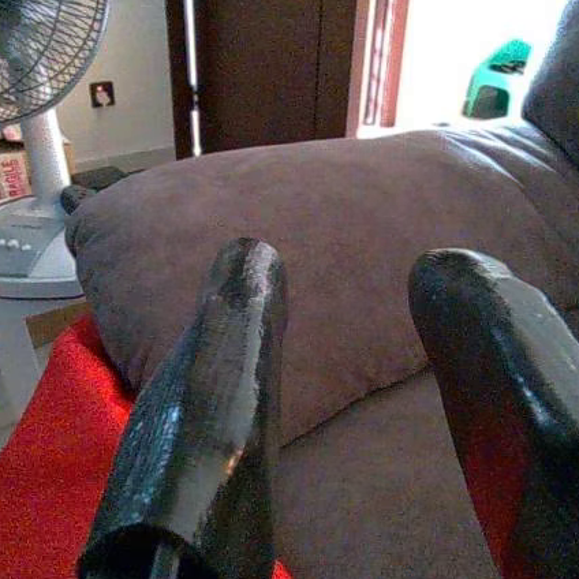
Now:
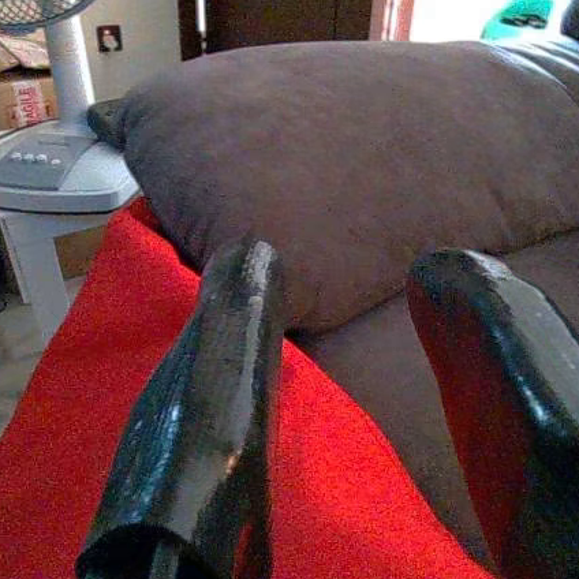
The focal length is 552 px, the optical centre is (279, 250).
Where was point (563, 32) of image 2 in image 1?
[522, 116]
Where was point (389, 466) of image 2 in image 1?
out of view
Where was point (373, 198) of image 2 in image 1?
[309, 324]
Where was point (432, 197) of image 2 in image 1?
[371, 316]
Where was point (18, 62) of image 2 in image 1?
[1, 135]
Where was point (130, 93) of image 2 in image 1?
[81, 208]
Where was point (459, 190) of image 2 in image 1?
[401, 306]
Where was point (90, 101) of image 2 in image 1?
[65, 183]
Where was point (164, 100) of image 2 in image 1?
[109, 223]
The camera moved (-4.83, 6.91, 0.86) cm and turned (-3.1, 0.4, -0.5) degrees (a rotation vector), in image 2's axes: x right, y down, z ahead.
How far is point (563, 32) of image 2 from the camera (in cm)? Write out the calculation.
Same point in image 1: (522, 116)
Lens distortion: small
Corrected for the turn = (522, 116) rotated by (3.1, -0.4, 0.5) degrees = (522, 87)
Parallax in y = 87 − 32 = 55 px
Pixels from centre = 87 − 250 = -163 px
Depth = (focal length × move down − pixels from centre × move ahead) ÷ parallax = (552 × 6.91 − (-163) × 0.86) ÷ 55 = (3814.32 − (-140.18)) ÷ 55 = 3954.5 ÷ 55 = 71.9 cm
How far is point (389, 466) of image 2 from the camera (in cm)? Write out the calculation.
Same point in image 1: out of view, so can't triangulate
Estimated depth ≈ 27.3 cm
